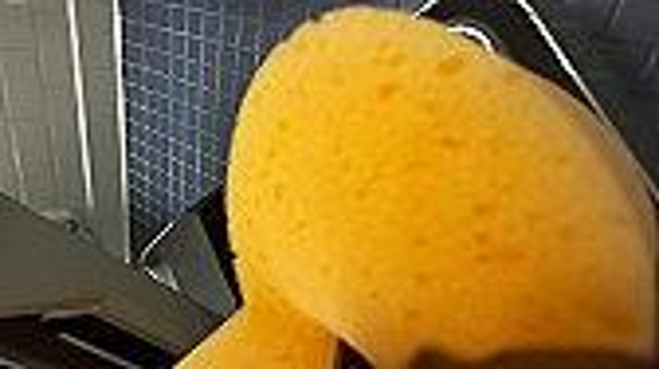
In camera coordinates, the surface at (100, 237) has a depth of 41.5 in.
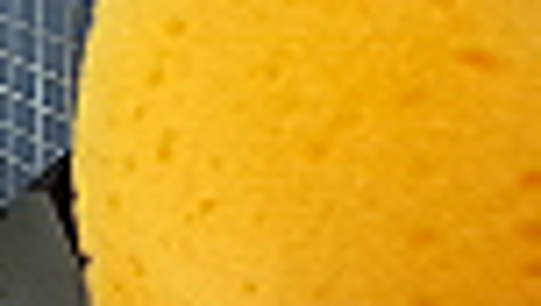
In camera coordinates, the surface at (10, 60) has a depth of 32.0 in.
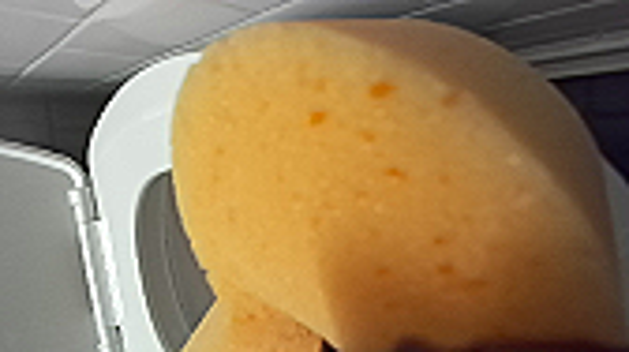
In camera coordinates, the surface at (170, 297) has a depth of 15.1 in.
